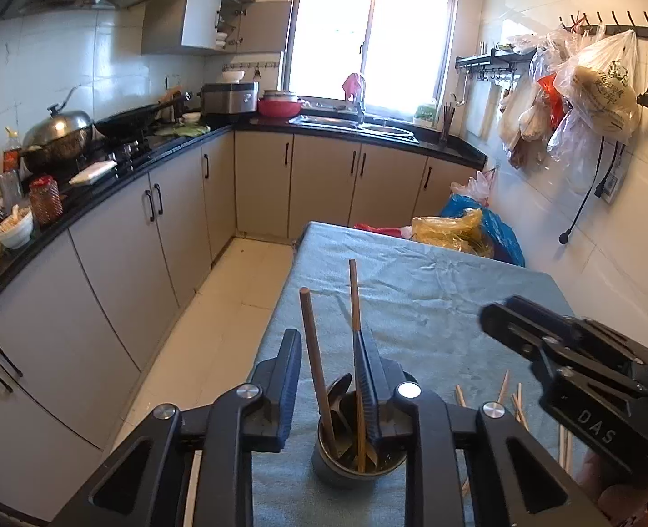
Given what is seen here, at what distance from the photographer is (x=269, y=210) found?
169.5cm

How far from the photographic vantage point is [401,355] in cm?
37.7

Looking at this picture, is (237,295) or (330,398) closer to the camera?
(330,398)

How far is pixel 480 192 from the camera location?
117.3 cm

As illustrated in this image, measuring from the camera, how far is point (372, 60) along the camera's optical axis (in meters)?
1.570

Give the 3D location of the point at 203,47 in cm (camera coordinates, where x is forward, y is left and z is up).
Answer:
(113.7, 70.1, 124.5)

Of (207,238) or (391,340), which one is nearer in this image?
(391,340)

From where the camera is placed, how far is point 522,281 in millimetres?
572

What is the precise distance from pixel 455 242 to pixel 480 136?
915mm

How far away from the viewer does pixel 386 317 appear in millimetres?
436

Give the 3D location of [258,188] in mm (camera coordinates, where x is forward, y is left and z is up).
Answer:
(1612, 398, 450)

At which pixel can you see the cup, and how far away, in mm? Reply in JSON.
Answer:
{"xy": [343, 470], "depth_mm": 169}

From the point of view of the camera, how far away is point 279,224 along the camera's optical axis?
1.745 m

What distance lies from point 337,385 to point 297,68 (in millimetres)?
2148

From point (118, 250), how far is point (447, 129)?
195.7 cm

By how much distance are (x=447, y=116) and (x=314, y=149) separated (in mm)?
978

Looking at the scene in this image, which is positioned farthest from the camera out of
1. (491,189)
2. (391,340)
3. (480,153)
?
(480,153)

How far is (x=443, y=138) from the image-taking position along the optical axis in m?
1.649

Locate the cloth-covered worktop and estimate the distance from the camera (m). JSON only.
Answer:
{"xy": [423, 306], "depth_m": 0.467}
